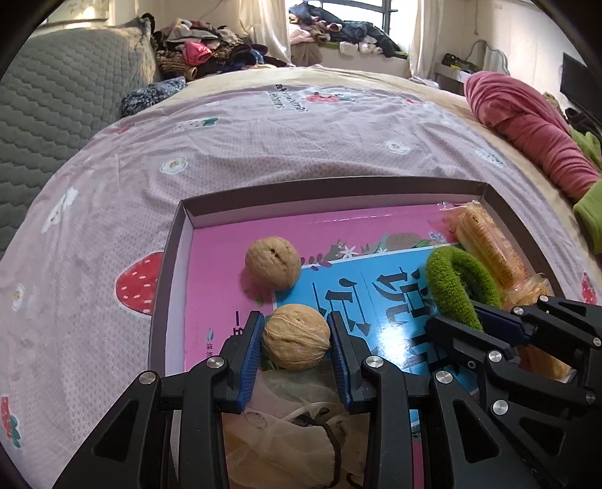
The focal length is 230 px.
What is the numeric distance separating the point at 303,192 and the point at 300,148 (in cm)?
10.1

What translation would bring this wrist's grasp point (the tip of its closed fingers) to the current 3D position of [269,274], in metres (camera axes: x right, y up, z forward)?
(-0.015, 0.026, -0.004)

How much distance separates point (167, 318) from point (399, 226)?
6.94 inches

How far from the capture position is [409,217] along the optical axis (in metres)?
0.180

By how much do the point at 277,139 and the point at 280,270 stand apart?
19.4 centimetres

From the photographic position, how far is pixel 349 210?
0.183 metres

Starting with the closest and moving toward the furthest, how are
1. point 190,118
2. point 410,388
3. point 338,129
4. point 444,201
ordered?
point 410,388 < point 444,201 < point 338,129 < point 190,118

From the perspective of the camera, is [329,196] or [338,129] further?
[338,129]

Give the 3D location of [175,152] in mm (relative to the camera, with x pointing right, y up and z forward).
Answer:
(-155, 134, 244)

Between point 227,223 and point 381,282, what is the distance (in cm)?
12.0

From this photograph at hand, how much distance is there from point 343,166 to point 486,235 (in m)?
0.143

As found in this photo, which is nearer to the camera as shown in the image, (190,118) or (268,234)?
(268,234)

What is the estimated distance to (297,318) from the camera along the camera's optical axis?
10.3 cm

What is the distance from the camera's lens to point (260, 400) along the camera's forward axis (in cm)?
10.1

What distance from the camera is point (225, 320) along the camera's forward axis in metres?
0.129

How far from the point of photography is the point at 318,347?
96mm

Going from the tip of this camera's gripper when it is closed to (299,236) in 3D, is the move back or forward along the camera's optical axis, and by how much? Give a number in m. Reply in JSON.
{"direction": "forward", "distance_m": 0.037}

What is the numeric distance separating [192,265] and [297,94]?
45.9 cm

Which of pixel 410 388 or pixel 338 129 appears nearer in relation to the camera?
pixel 410 388

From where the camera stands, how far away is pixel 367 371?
7.3 cm

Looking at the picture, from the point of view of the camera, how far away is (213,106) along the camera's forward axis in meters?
0.370

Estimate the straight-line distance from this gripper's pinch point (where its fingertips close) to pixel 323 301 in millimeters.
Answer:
19

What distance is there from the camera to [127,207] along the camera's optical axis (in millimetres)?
189

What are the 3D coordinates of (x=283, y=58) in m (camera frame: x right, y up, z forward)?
(-0.116, 1.697, 1.432)

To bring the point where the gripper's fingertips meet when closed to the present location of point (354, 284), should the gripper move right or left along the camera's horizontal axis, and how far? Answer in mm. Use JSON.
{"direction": "right", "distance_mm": 36}

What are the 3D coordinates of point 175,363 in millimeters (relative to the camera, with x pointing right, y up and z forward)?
(-66, -57, 103)

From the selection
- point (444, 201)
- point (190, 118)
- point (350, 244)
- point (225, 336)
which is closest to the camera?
point (225, 336)
